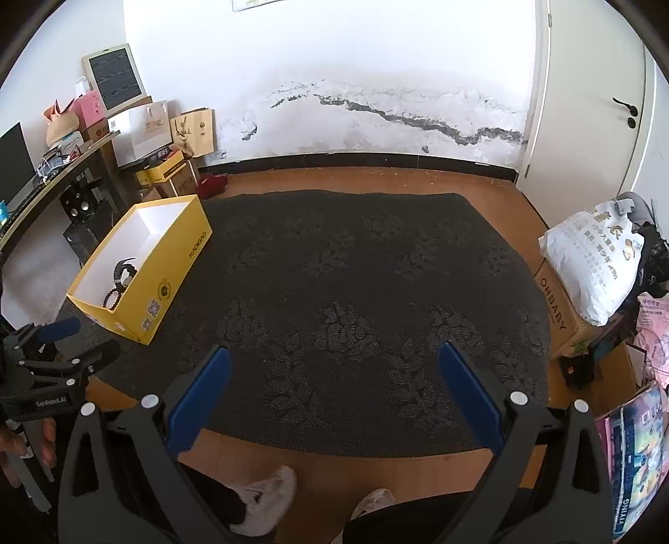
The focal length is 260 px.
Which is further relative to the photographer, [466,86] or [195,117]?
[195,117]

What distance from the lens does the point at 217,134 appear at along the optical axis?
1.53 meters

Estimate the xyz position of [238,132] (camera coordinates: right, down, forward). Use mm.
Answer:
(-690, -1005, 1522)

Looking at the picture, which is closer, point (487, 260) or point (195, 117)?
point (487, 260)

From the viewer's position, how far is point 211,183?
1546 millimetres

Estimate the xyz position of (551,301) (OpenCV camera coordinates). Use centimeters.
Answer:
(80.3, 10.2, 69.8)

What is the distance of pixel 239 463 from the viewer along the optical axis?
0.59 m

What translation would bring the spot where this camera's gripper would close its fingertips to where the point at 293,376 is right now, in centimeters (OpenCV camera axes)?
(-5.8, 10.1, 19.6)

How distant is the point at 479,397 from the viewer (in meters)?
0.07

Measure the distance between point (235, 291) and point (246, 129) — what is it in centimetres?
156.4

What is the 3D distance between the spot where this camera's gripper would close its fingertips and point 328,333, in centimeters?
24.4

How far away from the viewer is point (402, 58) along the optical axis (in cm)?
108.6

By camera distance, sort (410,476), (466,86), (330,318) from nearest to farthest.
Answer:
1. (330,318)
2. (410,476)
3. (466,86)

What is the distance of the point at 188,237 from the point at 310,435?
0.43m

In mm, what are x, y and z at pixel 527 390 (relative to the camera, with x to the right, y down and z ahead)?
(280, 170, 269)

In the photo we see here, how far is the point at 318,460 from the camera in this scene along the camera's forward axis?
60.1 cm

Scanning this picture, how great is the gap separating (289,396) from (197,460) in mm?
665

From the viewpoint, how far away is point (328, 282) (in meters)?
0.43

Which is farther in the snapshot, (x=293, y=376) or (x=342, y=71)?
(x=342, y=71)

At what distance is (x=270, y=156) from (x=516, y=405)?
1.91 m

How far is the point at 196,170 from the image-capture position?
5.018 ft

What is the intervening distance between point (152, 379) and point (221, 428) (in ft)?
0.51

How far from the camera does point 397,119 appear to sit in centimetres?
140.4

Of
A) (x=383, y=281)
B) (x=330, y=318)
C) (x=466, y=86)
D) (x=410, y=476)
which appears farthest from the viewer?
(x=466, y=86)

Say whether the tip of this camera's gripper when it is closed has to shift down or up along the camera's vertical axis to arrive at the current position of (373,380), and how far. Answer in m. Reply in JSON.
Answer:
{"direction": "down", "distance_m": 0.103}

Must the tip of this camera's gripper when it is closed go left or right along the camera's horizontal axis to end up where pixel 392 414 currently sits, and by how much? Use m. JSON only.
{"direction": "right", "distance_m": 0.070}

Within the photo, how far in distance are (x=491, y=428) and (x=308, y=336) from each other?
0.32 meters
